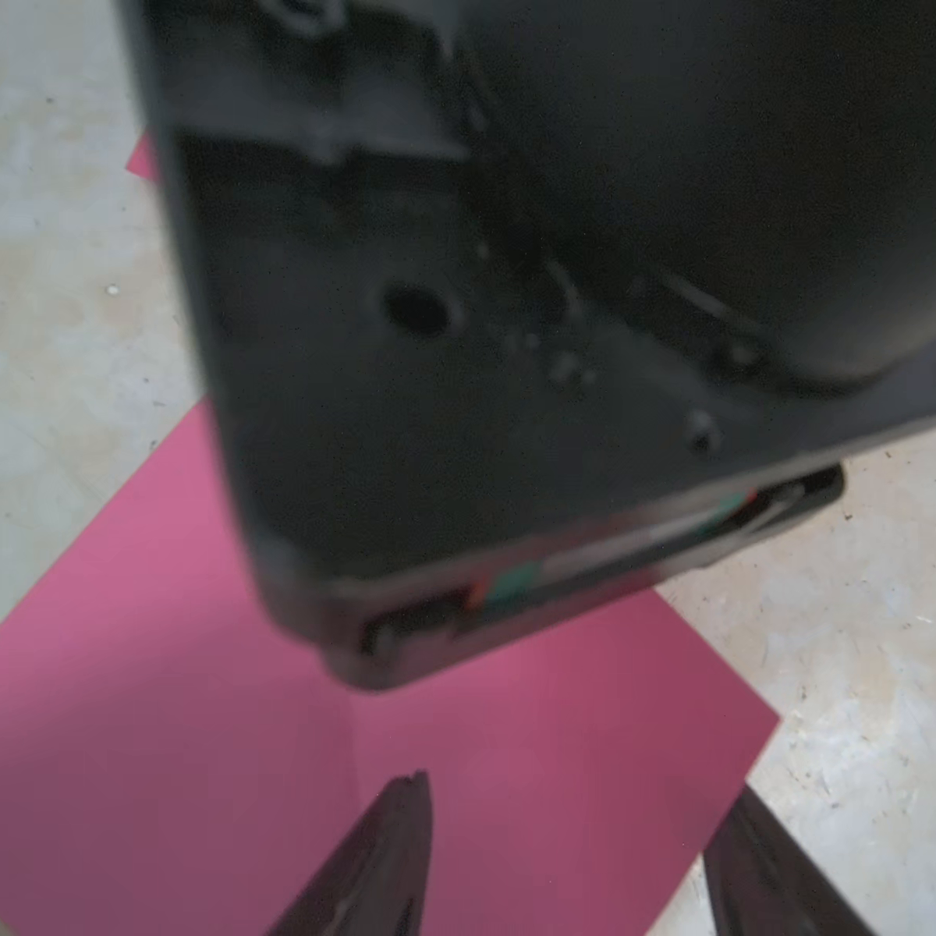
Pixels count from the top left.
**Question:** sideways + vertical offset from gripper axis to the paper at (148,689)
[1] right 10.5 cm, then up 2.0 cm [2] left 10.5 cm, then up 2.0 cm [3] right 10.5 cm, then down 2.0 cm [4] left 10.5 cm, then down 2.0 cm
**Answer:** [4] left 10.5 cm, then down 2.0 cm

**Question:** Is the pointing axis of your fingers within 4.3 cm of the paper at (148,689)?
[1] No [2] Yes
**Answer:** [1] No

